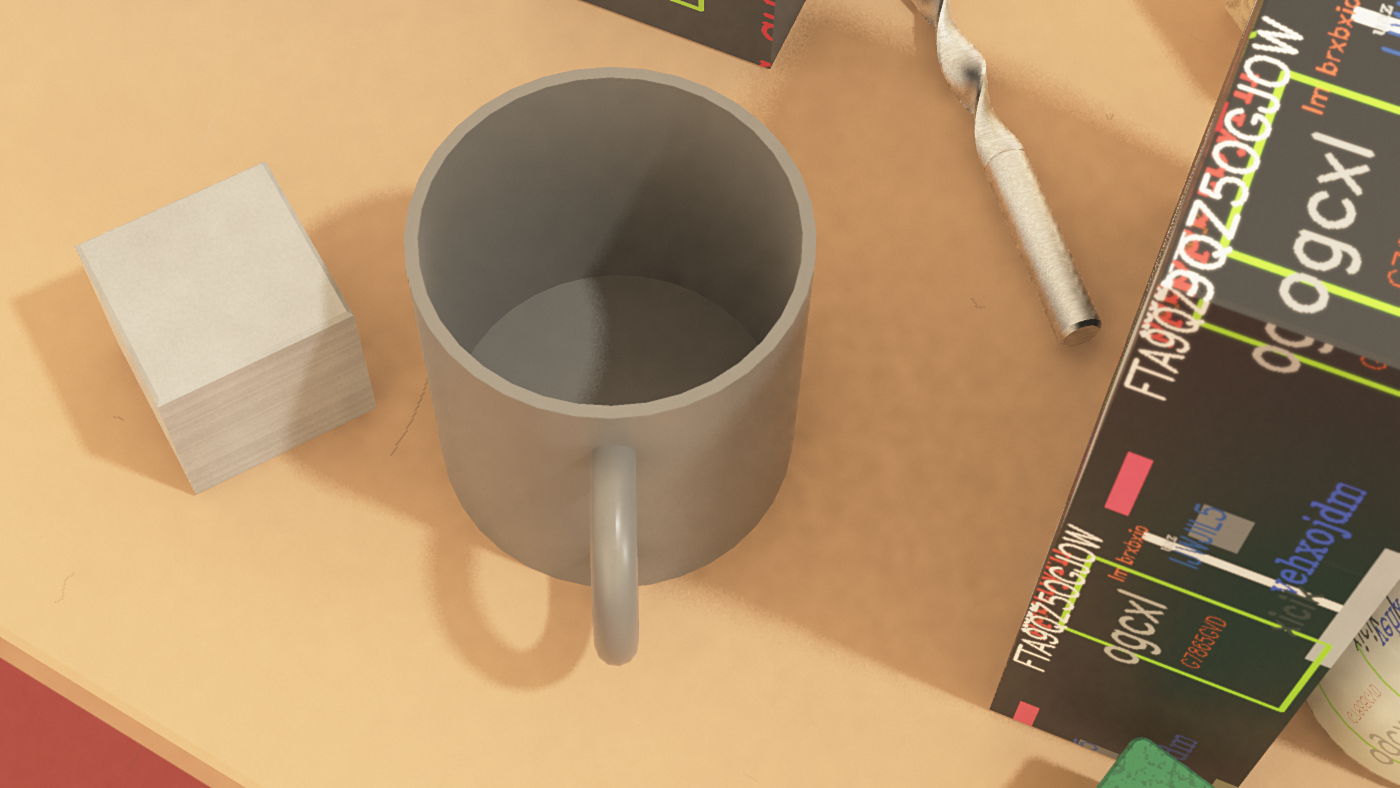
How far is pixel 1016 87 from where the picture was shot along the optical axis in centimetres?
61.3

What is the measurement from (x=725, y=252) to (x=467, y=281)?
6.5 centimetres

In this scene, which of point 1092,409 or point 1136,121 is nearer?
point 1092,409

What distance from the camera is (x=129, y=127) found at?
1.972ft

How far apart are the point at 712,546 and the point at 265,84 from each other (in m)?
0.190

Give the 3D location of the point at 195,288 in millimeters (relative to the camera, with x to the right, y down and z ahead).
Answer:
(-120, -25, 520)

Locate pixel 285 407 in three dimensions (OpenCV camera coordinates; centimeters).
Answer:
(-10.2, 0.3, 53.7)

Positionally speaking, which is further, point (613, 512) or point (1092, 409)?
point (1092, 409)

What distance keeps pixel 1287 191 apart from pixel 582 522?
0.204 metres

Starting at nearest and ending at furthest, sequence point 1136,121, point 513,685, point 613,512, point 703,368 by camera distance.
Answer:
point 613,512 → point 513,685 → point 703,368 → point 1136,121

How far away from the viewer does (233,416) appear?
0.527m

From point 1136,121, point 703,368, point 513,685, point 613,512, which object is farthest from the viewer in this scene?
point 1136,121

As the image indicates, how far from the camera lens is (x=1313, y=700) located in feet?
1.708

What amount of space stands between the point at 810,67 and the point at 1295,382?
281 mm

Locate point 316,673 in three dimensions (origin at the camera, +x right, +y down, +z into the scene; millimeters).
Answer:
(-93, 68, 529)

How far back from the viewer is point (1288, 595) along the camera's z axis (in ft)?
1.372

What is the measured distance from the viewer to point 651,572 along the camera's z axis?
0.534m

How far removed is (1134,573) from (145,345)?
0.235 meters

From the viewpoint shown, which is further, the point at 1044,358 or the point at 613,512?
the point at 1044,358

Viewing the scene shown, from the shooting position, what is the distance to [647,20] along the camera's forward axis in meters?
0.618

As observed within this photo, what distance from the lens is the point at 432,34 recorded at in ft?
2.026

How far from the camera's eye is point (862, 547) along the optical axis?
0.546 meters

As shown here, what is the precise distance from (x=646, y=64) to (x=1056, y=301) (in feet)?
0.445
